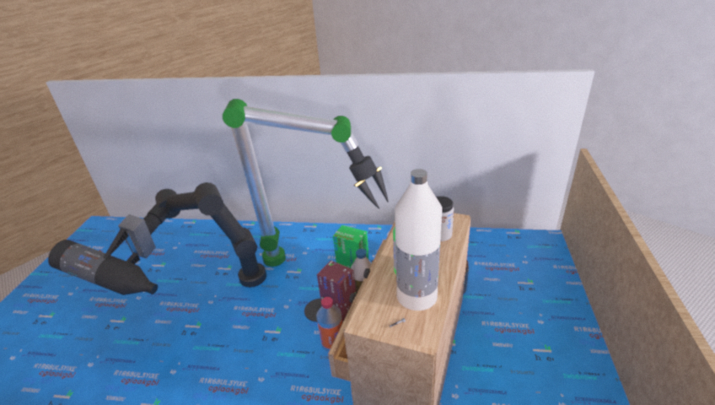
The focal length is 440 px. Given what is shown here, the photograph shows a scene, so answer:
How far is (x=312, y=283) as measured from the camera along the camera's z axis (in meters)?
1.460

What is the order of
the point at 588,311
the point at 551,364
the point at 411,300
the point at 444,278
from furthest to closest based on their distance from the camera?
the point at 588,311 > the point at 551,364 > the point at 444,278 > the point at 411,300

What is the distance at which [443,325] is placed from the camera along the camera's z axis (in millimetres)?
888

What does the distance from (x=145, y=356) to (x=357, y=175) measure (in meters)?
0.821

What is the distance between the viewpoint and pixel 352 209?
180.9 centimetres

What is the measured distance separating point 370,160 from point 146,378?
2.943 feet

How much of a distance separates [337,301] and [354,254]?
23.0cm

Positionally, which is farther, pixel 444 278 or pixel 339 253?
pixel 339 253

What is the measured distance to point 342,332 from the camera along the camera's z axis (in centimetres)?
103.1

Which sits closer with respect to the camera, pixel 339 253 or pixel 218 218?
pixel 218 218

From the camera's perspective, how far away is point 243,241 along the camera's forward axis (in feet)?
4.462

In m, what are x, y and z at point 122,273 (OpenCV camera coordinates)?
(-0.640, 0.194, 1.186)

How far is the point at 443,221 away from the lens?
1.052m

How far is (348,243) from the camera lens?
4.566 feet

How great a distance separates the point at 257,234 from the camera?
170.3 cm

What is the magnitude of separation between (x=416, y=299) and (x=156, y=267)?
3.571 feet

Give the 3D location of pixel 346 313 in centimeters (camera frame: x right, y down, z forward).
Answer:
(-3.2, 31.5, 123.9)

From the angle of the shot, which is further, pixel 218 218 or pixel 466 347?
pixel 218 218

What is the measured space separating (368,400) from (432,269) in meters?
0.369

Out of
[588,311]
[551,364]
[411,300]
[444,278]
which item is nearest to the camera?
[411,300]

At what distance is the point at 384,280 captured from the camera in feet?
3.271

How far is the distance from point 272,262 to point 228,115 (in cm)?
55.3

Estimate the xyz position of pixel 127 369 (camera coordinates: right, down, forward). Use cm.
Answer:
(-64.9, 47.1, 123.1)
